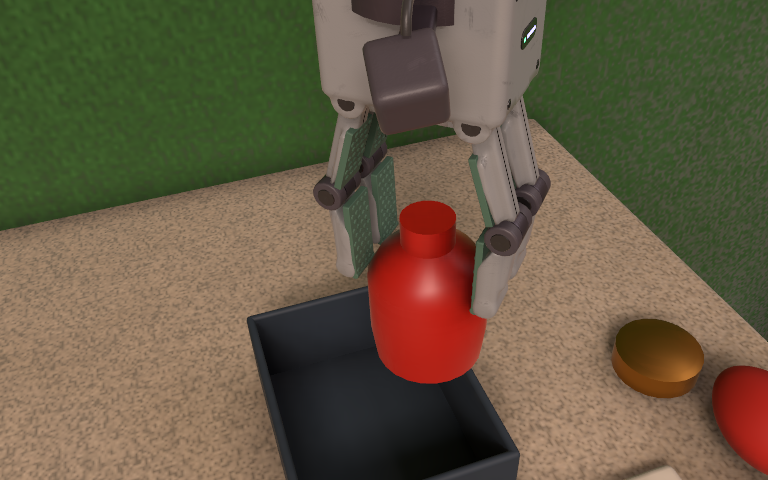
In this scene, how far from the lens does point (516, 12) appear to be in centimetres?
24.4

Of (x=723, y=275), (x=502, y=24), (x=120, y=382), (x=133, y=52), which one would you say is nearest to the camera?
(x=502, y=24)

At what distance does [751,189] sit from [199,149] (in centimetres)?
88.1

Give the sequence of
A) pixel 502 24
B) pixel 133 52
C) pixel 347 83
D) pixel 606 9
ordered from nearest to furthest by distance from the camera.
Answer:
1. pixel 502 24
2. pixel 347 83
3. pixel 133 52
4. pixel 606 9

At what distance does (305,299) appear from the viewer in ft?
2.117

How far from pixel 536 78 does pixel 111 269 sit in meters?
0.540

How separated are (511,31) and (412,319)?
5.99 inches

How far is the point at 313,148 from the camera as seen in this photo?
2.658 feet

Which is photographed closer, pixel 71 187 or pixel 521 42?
pixel 521 42

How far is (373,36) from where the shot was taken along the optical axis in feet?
0.870

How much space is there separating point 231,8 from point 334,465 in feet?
1.469

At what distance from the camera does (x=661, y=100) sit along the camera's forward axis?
94.5cm

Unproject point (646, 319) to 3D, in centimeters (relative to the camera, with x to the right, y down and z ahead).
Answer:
(22.1, 6.7, 58.2)

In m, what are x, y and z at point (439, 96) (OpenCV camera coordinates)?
(0.017, -0.044, 0.212)

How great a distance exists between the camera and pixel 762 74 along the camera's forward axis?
3.209ft

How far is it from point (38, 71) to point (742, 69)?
88.3 centimetres

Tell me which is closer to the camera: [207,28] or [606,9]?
[207,28]

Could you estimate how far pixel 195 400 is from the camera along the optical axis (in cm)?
55.9

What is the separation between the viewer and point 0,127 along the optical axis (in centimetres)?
67.9

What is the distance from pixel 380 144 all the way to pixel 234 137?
0.450 meters

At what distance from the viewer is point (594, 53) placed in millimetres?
861

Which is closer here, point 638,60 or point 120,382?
point 120,382

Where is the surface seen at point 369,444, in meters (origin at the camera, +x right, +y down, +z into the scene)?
(-0.011, 0.151, 0.512)
